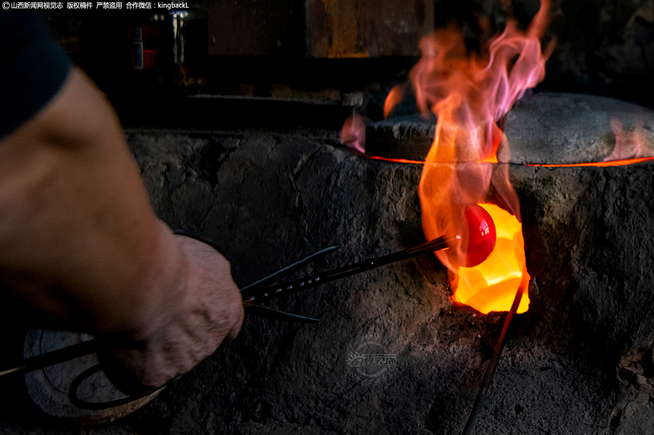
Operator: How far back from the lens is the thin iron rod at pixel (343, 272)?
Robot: about 63.9cm
